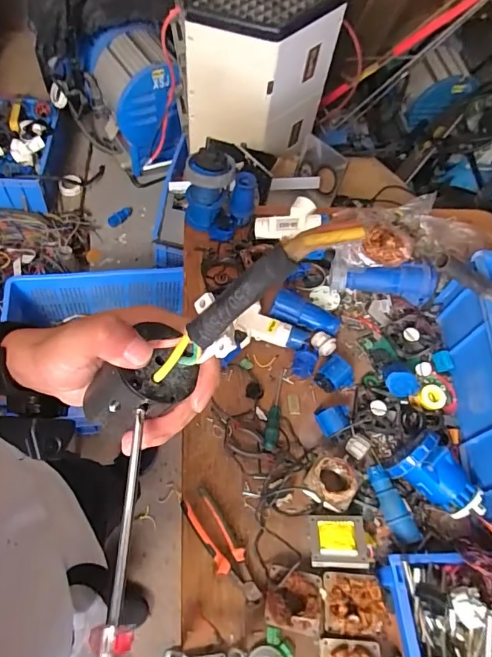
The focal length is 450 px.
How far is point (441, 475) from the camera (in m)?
0.718
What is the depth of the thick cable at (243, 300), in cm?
20.7
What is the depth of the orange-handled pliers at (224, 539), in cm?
75.3
